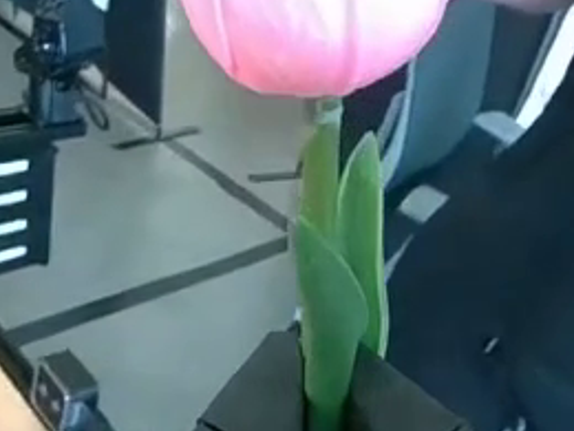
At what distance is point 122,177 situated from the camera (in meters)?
2.791

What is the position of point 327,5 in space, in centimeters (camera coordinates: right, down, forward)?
(0.4, -2.2, 7.5)

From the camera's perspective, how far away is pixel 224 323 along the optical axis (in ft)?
7.063

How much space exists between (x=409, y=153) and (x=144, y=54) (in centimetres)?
176.2

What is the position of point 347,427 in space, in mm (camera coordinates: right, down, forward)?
(7, 24, 81)

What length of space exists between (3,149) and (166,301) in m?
1.371

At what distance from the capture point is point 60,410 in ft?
1.622

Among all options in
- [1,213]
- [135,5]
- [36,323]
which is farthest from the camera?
[135,5]

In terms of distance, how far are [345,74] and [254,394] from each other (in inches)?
1.46

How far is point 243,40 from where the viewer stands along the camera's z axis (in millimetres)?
78

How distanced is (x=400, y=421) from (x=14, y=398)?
1.735 feet

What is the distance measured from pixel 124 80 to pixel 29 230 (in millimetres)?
2240

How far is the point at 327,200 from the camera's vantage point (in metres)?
0.101

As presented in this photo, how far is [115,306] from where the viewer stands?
211.5 centimetres

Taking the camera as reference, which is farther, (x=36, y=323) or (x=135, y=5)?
(x=135, y=5)

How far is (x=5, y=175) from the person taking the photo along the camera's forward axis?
34.37 inches

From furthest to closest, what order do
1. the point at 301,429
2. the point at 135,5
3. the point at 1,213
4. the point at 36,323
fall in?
1. the point at 135,5
2. the point at 36,323
3. the point at 1,213
4. the point at 301,429

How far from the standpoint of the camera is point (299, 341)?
3.96 inches

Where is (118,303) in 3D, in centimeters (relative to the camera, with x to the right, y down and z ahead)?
(-51.2, 26.7, 212.6)

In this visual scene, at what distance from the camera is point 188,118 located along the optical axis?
346.9 centimetres

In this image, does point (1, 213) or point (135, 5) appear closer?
point (1, 213)

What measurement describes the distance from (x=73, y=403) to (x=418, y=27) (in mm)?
467

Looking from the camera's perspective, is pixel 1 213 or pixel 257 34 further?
pixel 1 213
